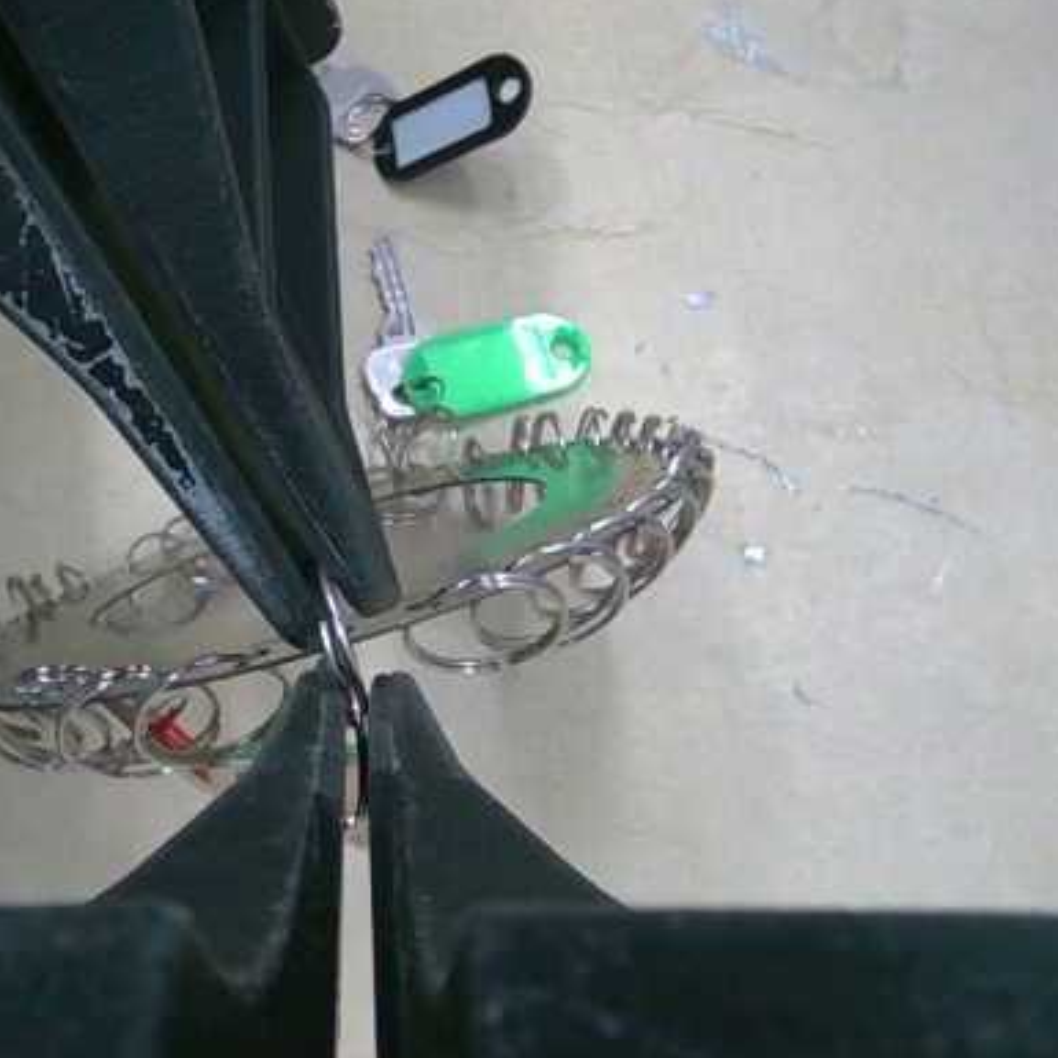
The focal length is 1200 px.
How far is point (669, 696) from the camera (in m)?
0.276
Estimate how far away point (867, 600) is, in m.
0.284
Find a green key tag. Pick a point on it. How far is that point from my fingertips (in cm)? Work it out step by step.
Where the fingertips would meet: at (358, 696), depth ≈ 15.0 cm
Green key tag: at (482, 369), depth ≈ 28.6 cm
Ahead = object depth - fingertip depth = 28.6 - 15.0 = 13.6 cm
Right of the fingertips ≈ 2.8 cm
Down from the fingertips ≈ -6.4 cm
Distance = √(ahead² + right² + down²) = √(13.6² + 2.8² + (-6.4)²) = 15.3 cm
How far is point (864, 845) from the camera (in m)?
0.266
